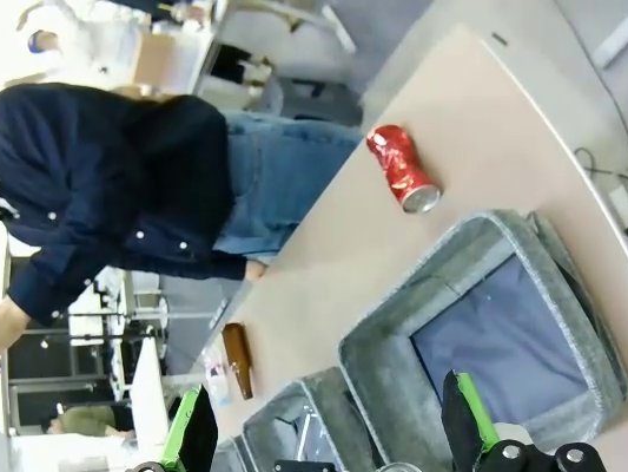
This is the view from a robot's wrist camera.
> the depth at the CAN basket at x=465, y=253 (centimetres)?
42.4 cm
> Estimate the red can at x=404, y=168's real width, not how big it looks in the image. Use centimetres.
5.1 cm
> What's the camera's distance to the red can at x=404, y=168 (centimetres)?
51.6 cm
